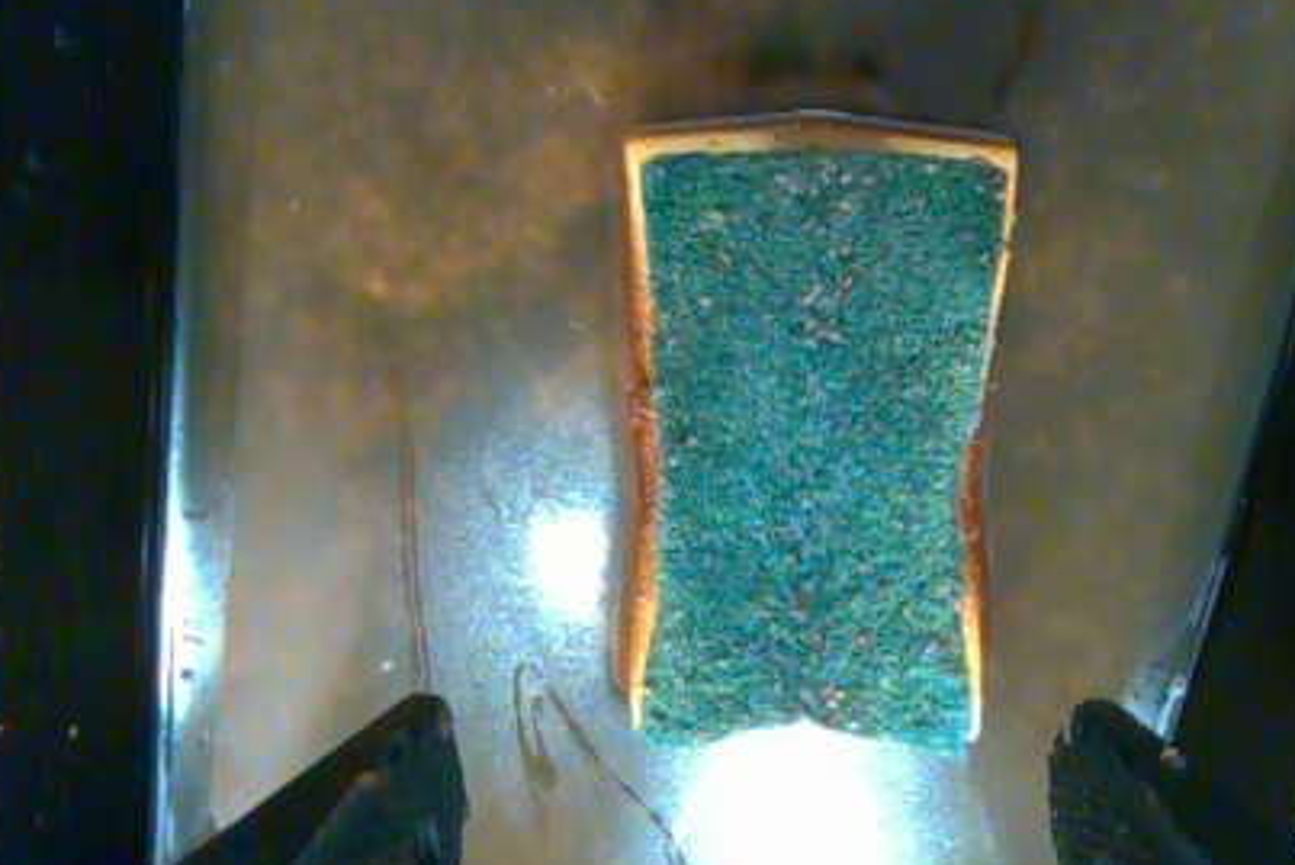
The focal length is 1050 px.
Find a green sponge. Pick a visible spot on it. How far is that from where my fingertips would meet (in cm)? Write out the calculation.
Where the fingertips would meet: at (746, 754), depth ≈ 9.5 cm
Green sponge: at (814, 442), depth ≈ 13.9 cm
Forward = object depth - fingertip depth = 13.9 - 9.5 = 4.4 cm
Right of the fingertips ≈ 0.9 cm
Down from the fingertips ≈ -2.6 cm
Distance = √(forward² + right² + down²) = √(4.4² + 0.9² + (-2.6)²) = 5.2 cm
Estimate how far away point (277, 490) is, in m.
0.17
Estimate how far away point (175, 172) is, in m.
0.16
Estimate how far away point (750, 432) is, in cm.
13.8
